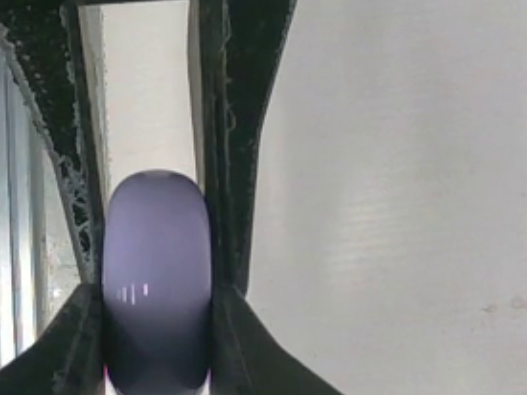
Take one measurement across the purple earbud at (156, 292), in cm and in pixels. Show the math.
Physical size ≈ 1.9 cm
Opposite edges: (104, 292), (211, 292)
Size in the image = 211 − 104 = 107 px
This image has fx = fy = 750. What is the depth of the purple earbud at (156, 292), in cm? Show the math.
Depth = focal length × physical size / size in the image = 750 × 1.9 / 107 = 13.3 cm
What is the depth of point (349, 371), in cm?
37.0
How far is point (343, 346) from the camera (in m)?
0.372
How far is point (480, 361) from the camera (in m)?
0.355
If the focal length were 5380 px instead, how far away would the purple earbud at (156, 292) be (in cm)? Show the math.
Depth = focal length × physical size / size in the image = 5380 × 1.9 / 107 = 95.5 cm
